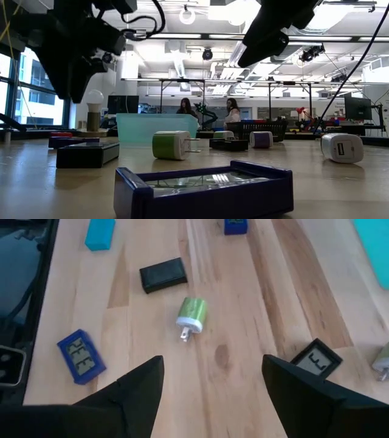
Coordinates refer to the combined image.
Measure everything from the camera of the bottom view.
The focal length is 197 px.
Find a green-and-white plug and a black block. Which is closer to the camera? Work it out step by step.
Green-and-white plug: at (193, 315), depth ≈ 22.9 cm
Black block: at (162, 275), depth ≈ 27.1 cm
Comparison: 22.9 < 27.1
Closer to the camera: green-and-white plug
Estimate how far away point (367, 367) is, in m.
0.218
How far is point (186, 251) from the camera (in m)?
0.300
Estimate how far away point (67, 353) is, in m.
0.244
